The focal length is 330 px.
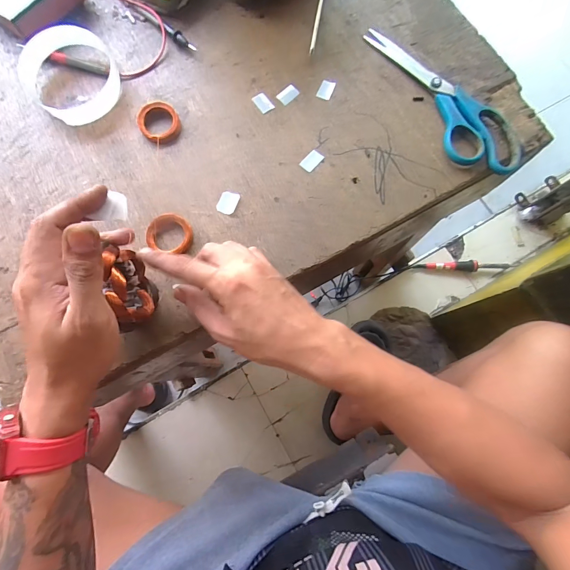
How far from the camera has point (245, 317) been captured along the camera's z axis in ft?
0.819

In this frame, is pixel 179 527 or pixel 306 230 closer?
pixel 306 230

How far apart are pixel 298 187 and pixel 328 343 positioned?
180mm

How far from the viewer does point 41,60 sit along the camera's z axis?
1.220 ft

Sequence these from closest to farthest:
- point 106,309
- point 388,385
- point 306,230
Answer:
point 106,309 → point 388,385 → point 306,230

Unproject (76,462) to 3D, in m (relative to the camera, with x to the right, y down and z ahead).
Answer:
(-0.156, 0.132, 0.245)

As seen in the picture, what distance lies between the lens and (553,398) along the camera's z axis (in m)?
0.331

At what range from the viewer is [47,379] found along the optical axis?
0.742ft

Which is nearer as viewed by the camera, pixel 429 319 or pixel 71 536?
pixel 71 536

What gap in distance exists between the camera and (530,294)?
1.534 ft

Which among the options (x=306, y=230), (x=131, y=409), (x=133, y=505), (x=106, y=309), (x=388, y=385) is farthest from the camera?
(x=131, y=409)

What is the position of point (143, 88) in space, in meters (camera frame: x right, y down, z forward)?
(-0.164, -0.228, 0.381)

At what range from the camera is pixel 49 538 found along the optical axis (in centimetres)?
22.9

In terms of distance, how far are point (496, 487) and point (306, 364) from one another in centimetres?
17.1

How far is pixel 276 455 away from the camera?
74.0 centimetres

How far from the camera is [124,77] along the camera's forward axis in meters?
0.383

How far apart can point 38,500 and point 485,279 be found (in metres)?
0.942

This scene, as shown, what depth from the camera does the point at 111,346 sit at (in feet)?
0.775

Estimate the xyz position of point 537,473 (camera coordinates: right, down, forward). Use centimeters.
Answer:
(18.6, 13.9, 24.1)

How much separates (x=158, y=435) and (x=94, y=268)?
0.667 metres

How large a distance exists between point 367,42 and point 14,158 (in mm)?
427

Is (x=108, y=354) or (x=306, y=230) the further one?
(x=306, y=230)

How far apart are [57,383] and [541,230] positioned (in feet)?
3.584
